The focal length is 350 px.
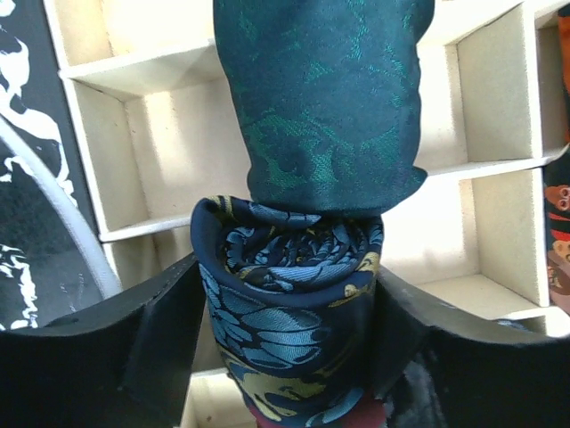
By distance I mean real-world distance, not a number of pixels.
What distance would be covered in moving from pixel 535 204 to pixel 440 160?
0.159ft

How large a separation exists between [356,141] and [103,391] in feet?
0.281

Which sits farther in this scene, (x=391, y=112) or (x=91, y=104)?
(x=91, y=104)

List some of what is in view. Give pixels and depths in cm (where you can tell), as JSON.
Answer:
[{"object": "green coil", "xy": [329, 99], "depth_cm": 9.8}, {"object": "rolled navy tie", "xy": [285, 339]}]

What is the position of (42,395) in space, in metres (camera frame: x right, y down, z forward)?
(-0.038, 0.028, 0.053)

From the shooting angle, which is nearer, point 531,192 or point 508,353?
point 508,353

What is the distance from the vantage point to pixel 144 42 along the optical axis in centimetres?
15.8

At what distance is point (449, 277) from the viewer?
0.583 feet

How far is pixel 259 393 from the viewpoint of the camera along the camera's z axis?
4.17 inches

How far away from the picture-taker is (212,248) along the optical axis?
0.328ft

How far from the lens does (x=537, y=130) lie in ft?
0.415

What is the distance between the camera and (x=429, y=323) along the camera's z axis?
78 mm

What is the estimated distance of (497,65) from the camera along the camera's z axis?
13.8cm

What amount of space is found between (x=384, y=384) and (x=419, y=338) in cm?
3.6

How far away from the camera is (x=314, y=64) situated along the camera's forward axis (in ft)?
0.315

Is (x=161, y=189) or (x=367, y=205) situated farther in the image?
(x=161, y=189)

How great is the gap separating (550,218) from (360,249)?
80mm

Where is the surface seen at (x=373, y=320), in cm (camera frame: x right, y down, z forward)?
(2.9, 3.4, 11.5)
